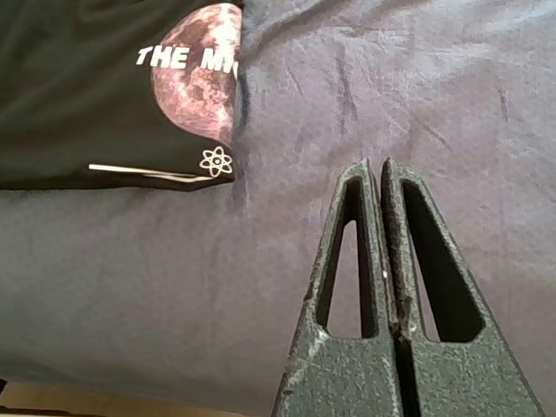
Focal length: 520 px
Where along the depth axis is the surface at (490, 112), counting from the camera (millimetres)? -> The z-distance from the camera to the surface at (490, 112) is 346 millimeters.
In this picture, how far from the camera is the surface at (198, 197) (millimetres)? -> Measured from the camera, the surface at (198, 197) is 344 millimeters away.
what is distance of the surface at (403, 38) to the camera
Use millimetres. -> The distance between the lens and the surface at (403, 38) is 381 millimeters.
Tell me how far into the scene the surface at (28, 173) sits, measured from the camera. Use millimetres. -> From the viewpoint of this photo, the surface at (28, 173) is 344 millimeters away.
